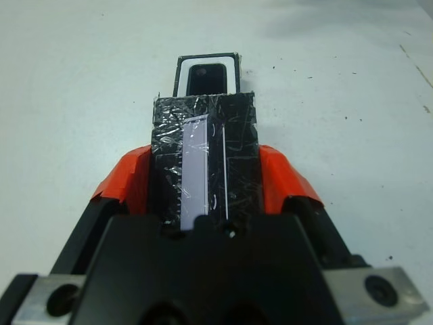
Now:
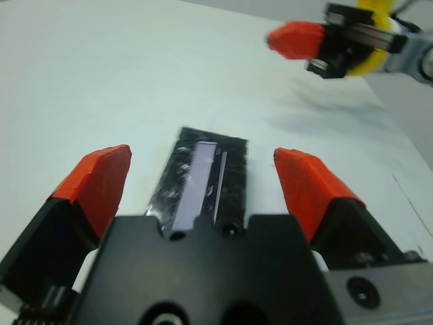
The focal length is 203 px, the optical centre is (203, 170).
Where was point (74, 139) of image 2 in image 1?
[73, 107]
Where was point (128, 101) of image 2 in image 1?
[108, 54]
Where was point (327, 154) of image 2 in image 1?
[322, 49]
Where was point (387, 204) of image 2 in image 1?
[386, 85]
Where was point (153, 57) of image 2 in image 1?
out of view
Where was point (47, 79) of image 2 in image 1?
[27, 58]
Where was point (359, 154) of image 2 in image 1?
[357, 39]
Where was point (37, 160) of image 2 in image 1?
[51, 135]
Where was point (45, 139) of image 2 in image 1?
[49, 114]
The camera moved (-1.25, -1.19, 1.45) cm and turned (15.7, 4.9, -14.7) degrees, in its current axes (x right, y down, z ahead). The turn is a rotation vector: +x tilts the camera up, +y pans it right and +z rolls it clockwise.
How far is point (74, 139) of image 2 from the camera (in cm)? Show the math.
Same point in image 1: (73, 107)
Lens distortion: small
Corrected for the turn = (73, 107) rotated by (-15.7, -4.9, 14.7) degrees = (71, 130)
Parallax in y = 130 - 139 = -9 px, too small to triangulate
Depth ≈ 20.3 cm
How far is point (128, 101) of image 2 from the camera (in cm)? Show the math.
Same point in image 1: (108, 54)
Lens distortion: small
Corrected for the turn = (108, 54) rotated by (-15.7, -4.9, 14.7) degrees = (123, 96)
Parallax in x = 123 - 128 = -5 px, too small to triangulate
Depth ≈ 25.8 cm
